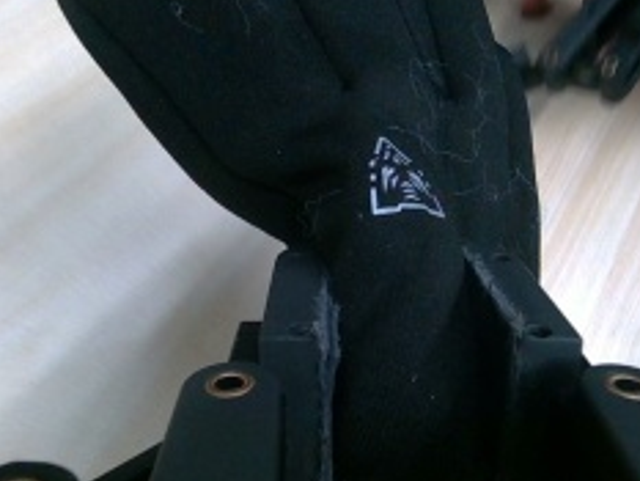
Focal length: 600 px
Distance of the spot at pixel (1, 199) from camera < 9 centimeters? no
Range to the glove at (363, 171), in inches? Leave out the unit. 3.8
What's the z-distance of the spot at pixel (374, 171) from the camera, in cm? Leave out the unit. 9.7
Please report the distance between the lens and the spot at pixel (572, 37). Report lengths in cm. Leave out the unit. 22.5
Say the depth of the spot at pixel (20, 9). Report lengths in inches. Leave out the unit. 9.4
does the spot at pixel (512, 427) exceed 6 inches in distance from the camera no
